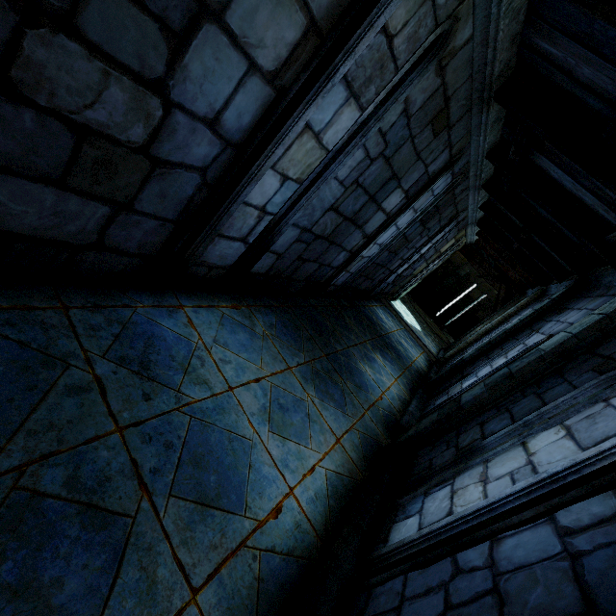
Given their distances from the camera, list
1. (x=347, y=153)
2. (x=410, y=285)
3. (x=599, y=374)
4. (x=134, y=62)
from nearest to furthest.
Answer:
1. (x=134, y=62)
2. (x=599, y=374)
3. (x=347, y=153)
4. (x=410, y=285)

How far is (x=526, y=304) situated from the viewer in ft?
31.4

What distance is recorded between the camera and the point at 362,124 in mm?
3355

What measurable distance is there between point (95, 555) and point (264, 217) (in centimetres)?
304

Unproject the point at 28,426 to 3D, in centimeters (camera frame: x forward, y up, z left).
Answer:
(171, -66, 155)

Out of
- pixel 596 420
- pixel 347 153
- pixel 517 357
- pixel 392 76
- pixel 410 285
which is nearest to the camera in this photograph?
pixel 596 420

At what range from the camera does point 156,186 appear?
2375 millimetres

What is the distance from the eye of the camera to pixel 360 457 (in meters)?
3.78

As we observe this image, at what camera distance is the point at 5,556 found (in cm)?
135

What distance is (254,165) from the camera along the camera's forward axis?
283 centimetres

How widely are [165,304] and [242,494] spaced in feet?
6.26

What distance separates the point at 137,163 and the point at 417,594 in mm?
3244

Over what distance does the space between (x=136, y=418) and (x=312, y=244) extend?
132 inches

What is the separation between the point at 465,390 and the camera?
5164 millimetres

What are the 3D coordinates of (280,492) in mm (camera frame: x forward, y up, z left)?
(2602, -1557, 232)

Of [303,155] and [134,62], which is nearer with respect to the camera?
[134,62]

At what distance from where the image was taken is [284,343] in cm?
434

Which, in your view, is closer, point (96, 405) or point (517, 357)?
point (96, 405)

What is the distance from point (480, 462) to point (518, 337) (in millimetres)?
4641

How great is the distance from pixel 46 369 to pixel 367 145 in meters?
3.63

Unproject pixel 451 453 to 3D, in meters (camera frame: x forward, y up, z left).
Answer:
(3.23, -1.53, -1.51)

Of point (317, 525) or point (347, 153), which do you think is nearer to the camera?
point (317, 525)

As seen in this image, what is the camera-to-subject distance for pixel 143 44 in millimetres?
1665
